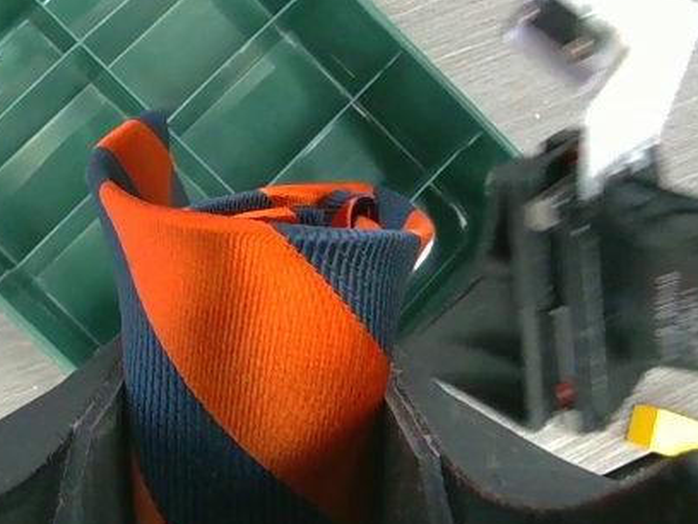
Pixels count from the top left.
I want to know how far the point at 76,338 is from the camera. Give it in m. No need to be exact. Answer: 0.41 m
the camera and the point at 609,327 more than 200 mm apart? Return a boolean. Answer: true
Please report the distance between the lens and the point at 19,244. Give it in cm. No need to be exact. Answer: 41 cm
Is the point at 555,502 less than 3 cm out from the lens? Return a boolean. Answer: false
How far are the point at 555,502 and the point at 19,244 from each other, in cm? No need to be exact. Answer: 40 cm
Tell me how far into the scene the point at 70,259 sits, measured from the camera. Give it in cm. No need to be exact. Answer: 41 cm
